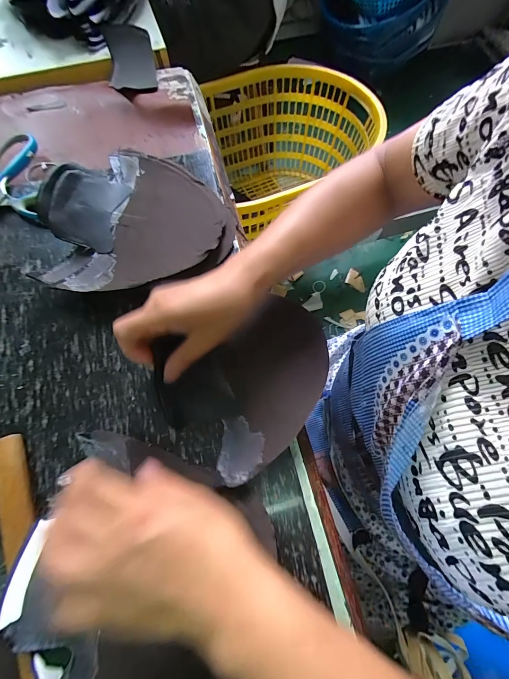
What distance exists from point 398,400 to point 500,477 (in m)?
0.067

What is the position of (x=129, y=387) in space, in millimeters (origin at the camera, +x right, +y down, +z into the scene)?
(-128, 49, 312)

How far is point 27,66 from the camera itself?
19.53 inches

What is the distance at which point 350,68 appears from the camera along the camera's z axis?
150.5 cm

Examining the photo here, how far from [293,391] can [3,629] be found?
278mm

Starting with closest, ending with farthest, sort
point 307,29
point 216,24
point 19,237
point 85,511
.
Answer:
point 85,511 → point 19,237 → point 216,24 → point 307,29

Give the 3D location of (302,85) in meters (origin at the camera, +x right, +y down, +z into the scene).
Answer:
(0.138, -0.735, 0.881)

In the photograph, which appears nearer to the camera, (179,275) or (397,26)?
(179,275)

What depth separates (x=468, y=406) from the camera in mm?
172

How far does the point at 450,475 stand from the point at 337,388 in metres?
0.213

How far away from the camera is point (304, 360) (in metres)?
0.323

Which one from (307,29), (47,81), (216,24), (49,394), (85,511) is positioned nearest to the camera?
(85,511)

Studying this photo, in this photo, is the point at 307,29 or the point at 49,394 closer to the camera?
the point at 49,394

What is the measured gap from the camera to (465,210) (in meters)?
0.202

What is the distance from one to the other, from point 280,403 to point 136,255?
0.225 metres

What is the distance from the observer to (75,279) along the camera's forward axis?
1.071ft

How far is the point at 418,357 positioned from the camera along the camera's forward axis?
0.660ft

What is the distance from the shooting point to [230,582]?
17.6cm

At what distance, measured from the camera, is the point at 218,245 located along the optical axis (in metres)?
0.351

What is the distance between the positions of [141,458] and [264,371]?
0.143 metres

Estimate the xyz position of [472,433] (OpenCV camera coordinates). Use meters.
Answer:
(0.121, 0.052, 0.168)

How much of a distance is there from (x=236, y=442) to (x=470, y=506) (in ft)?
0.603

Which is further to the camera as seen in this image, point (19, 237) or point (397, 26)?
point (397, 26)
